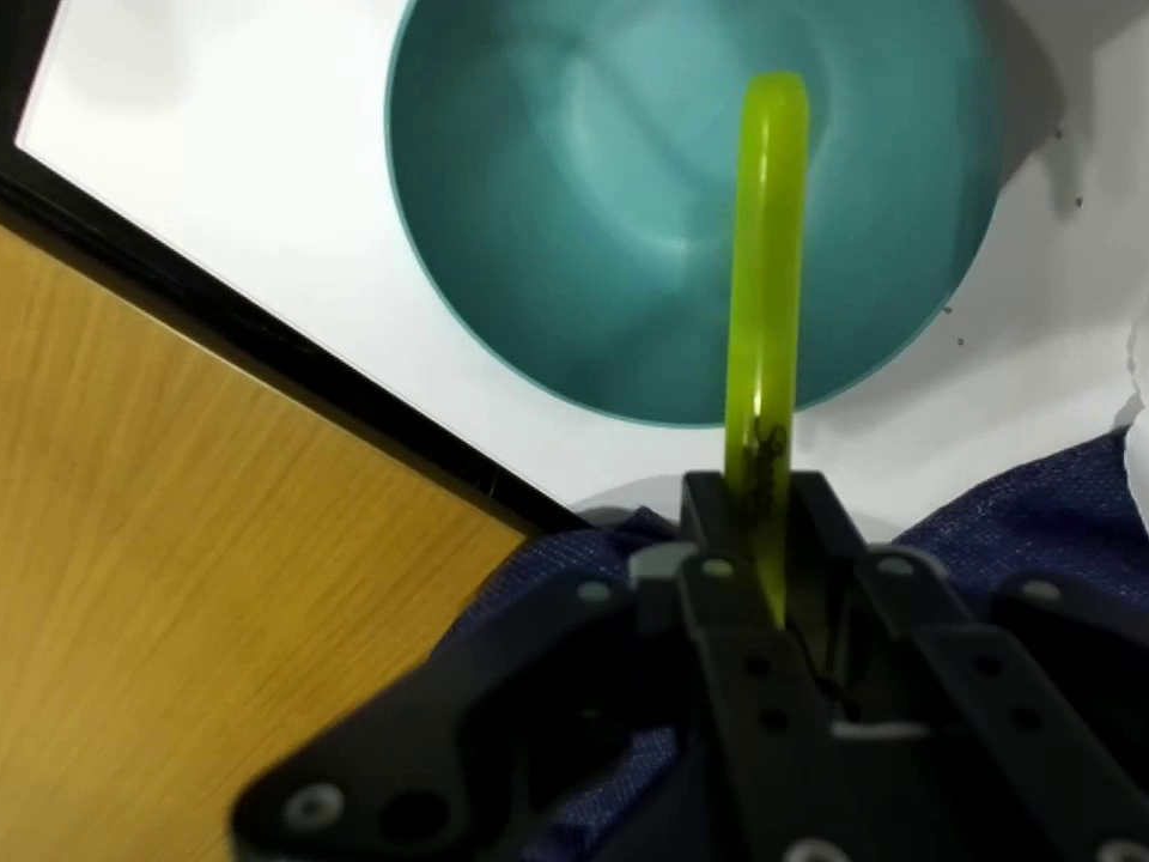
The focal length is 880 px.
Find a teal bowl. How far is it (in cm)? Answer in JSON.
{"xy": [566, 99], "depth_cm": 29.8}
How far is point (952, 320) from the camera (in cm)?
33.2
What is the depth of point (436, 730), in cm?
9.4
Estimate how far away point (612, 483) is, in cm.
40.1
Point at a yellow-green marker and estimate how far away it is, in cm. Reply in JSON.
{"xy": [773, 127], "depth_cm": 14.5}
